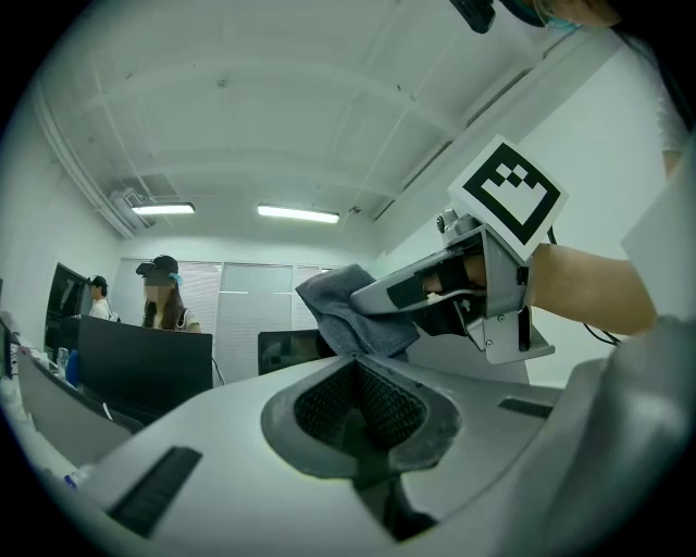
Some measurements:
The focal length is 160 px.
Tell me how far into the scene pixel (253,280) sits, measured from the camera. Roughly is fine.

Approx. 2.5m

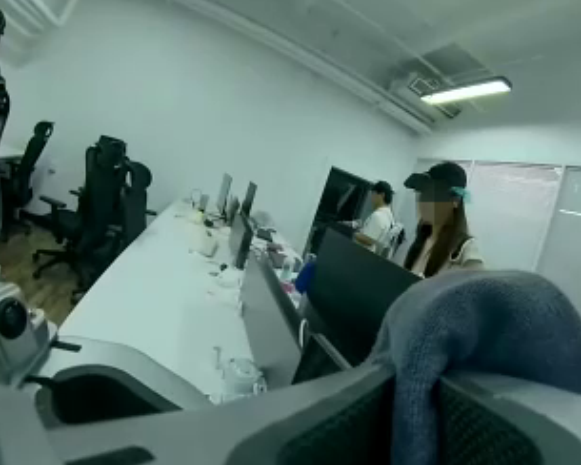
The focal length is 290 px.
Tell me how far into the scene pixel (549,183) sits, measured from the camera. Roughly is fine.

Approx. 2.0m

